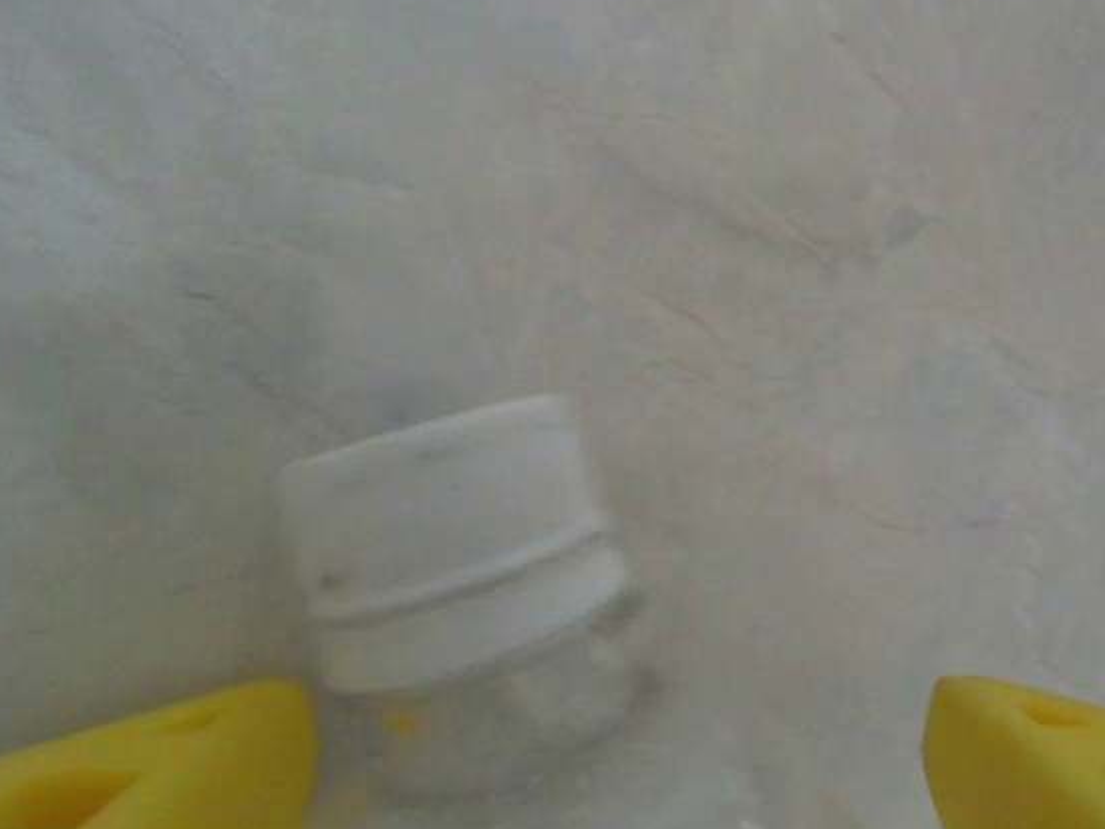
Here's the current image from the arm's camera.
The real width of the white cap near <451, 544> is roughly 4 centimeters.
